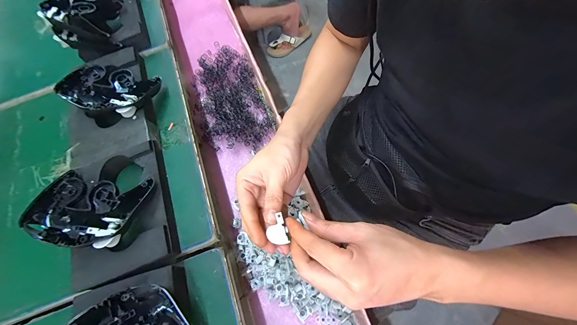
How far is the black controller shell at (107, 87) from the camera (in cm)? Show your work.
Edges: (57, 82), (154, 95)
True span ≈ 16.2 cm
Span in pixels = √((154 − 57)² + (95 − 82)²) = 98 px
Focal length ≈ 250 px
Depth = focal length × true span ÷ span in pixels = 250 × 16.2 ÷ 98 = 41.3 cm
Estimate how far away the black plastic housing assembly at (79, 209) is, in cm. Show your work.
Edges: (19, 225), (154, 180)
True span ≈ 18.3 cm
Span in pixels = √((154 − 19)² + (225 − 180)²) = 142 px
Depth = focal length × true span ÷ span in pixels = 250 × 18.3 ÷ 142 = 32.2 cm
